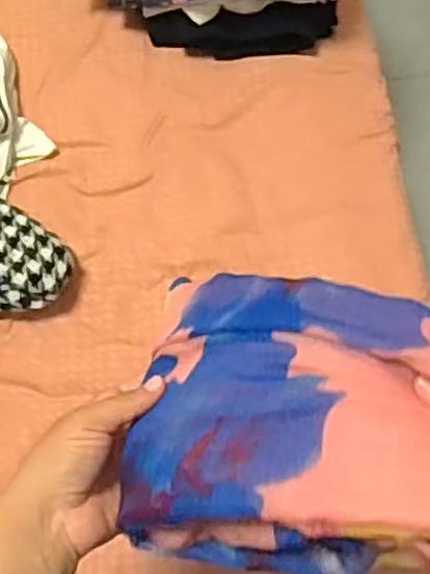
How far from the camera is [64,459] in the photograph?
0.450 meters

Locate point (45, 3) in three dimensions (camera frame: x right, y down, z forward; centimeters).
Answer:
(-23.0, -38.4, 94.9)

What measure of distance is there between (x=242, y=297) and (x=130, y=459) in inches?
4.82

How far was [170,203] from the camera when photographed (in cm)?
87.6

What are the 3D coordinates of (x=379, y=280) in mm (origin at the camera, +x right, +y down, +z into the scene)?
(187, -11, 837)

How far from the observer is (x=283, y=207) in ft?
2.887

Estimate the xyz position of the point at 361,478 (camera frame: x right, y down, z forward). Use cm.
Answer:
(7.8, 10.0, 39.9)

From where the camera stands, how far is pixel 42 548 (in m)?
0.422

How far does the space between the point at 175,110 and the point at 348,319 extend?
1.757ft

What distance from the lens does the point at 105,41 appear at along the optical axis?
0.930m

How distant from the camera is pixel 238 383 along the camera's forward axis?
0.435 metres

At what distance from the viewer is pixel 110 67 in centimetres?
92.3

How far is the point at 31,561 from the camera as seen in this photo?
1.361 feet

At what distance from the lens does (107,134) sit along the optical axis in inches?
35.41
